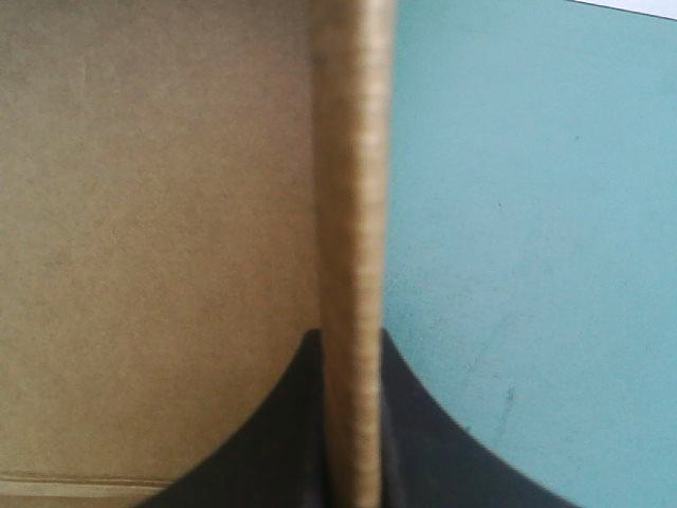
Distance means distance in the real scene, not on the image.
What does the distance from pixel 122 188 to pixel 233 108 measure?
4.1 centimetres

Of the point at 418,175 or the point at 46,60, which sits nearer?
the point at 46,60

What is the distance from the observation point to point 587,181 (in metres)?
0.426

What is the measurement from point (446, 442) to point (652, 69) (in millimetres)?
490

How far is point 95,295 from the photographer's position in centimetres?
16.3

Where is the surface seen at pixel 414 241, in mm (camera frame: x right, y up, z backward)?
(62, -10, -421)

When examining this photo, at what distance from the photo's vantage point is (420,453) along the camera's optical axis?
0.072 m

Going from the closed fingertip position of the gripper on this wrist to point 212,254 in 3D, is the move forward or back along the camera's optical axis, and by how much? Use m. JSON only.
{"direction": "forward", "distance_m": 0.036}

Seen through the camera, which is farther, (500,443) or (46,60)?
(500,443)

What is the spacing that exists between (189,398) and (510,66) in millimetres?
413

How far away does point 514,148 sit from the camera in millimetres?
440

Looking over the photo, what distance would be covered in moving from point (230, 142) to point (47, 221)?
61 mm

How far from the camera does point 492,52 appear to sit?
18.66 inches

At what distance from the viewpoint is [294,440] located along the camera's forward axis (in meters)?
0.075

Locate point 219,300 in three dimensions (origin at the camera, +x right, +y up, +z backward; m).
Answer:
(-0.036, -0.022, -0.160)

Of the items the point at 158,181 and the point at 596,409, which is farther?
the point at 596,409

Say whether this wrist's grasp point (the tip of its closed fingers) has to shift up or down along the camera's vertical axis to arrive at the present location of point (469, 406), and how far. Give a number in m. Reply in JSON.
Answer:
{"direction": "down", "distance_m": 0.095}

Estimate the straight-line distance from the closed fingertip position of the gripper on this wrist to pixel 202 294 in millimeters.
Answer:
58

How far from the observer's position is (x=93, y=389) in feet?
0.552

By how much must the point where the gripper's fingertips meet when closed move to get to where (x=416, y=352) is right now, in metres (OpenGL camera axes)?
(0.058, -0.060, -0.269)

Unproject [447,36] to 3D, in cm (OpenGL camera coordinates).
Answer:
(10.2, 17.8, -48.5)

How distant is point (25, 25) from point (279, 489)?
0.494 ft

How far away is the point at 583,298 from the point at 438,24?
0.276 meters

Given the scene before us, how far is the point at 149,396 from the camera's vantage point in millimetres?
166

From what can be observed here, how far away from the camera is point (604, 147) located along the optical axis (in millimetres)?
434
